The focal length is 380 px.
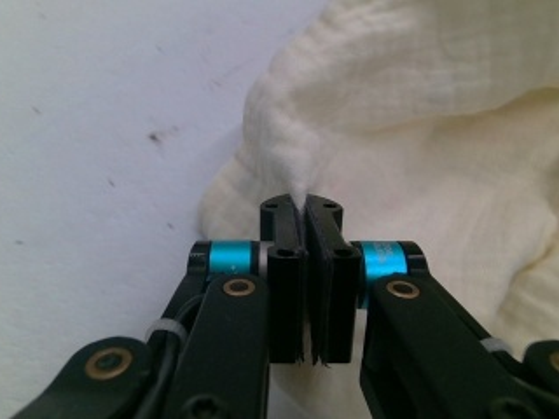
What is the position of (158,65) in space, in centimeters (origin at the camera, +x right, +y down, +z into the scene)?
(-6.0, -7.1, 18.4)

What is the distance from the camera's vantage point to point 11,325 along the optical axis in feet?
0.388

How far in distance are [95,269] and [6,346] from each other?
0.114 ft

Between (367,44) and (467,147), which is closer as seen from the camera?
(367,44)

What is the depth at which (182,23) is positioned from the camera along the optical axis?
202 millimetres

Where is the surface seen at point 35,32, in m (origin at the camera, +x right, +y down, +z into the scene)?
(-0.129, -0.094, 0.192)

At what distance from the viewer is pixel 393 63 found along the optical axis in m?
0.146

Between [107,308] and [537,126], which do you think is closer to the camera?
[107,308]

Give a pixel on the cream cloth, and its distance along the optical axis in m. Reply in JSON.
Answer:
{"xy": [451, 105], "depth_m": 0.161}

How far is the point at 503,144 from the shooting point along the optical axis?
0.169 meters

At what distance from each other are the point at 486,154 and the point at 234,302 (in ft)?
0.472

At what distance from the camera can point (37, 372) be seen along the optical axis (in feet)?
0.368

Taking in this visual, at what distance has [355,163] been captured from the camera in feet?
0.490

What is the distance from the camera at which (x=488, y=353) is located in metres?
0.056

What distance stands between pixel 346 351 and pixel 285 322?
1.5 centimetres

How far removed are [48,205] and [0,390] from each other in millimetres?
65

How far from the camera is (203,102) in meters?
0.173

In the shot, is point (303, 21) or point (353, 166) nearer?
point (353, 166)
